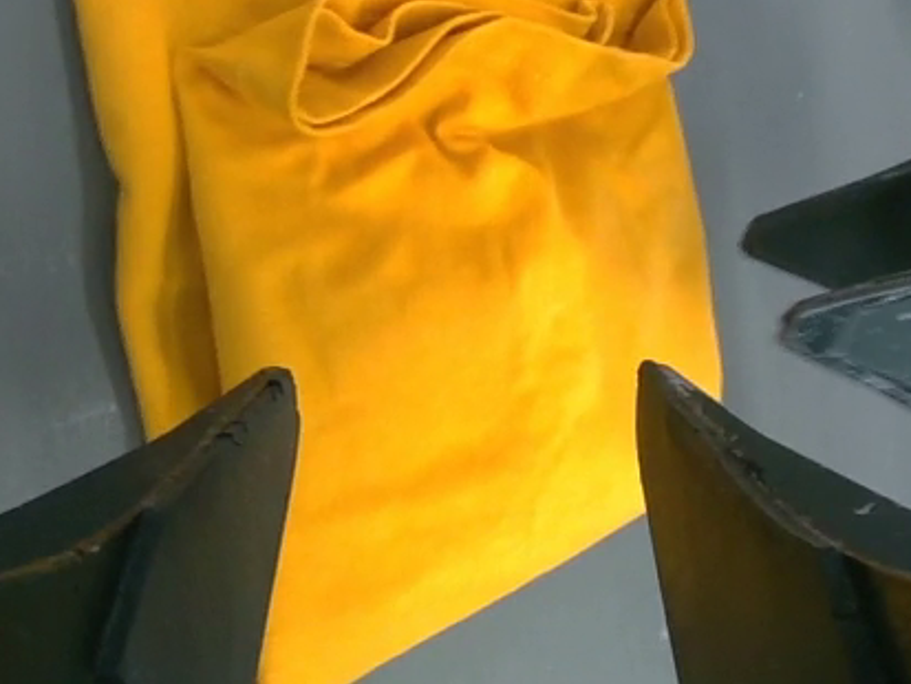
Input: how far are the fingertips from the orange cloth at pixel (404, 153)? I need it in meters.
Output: about 0.084m
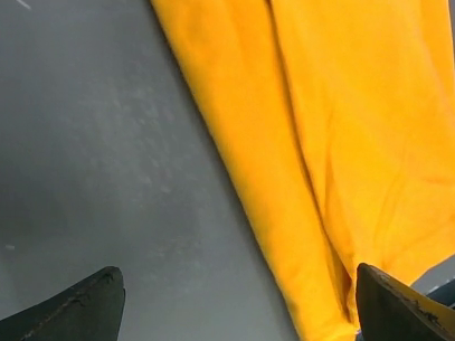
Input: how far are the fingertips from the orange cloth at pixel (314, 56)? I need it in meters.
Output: about 0.104m
